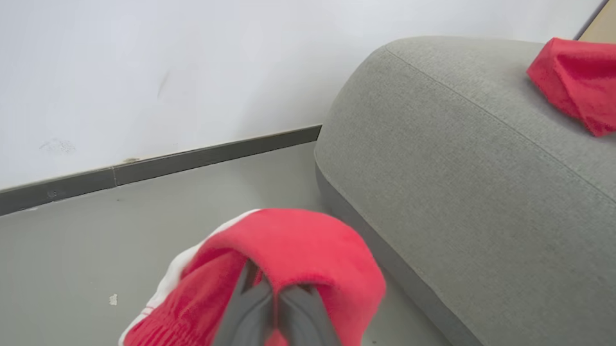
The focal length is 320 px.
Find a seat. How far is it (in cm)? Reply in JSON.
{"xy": [480, 190], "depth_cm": 34.3}
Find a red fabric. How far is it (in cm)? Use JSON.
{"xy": [281, 255], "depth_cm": 8.4}
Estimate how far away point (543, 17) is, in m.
1.008
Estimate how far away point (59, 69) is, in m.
0.404
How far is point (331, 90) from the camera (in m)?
0.721
